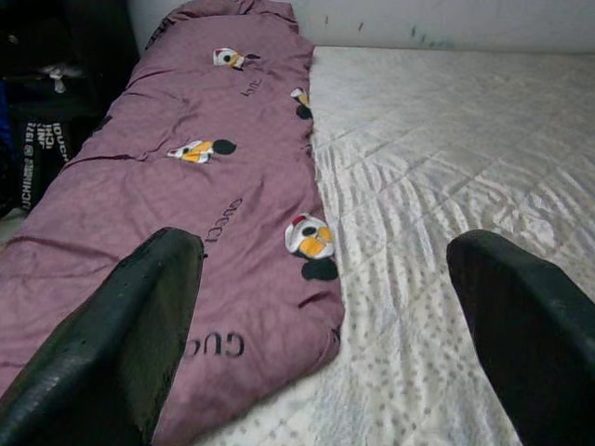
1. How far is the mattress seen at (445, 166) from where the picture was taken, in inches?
About 30.5 inches.
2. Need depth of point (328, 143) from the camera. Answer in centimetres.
Around 83.4 centimetres.
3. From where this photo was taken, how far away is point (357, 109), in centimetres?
The depth is 96.3 centimetres.
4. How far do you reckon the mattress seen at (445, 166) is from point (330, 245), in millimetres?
The distance is about 356 millimetres.
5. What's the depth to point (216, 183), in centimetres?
Approximately 67.2 centimetres.
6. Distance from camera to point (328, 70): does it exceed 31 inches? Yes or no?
yes
